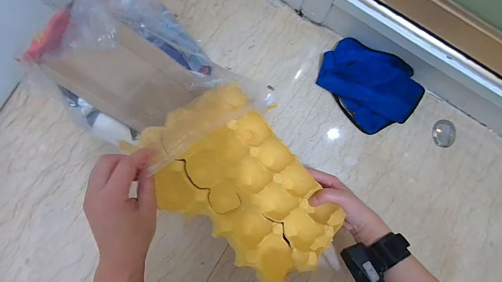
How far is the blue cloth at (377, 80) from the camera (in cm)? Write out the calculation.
Edge pixels: (336, 44), (406, 119)
Physical span ≈ 21.0 cm
Span in pixels = √((406 - 336)² + (119 - 44)²) = 103 px
Focal length ≈ 250 px
Depth = focal length × physical span / span in pixels = 250 × 21.0 / 103 = 51.0 cm
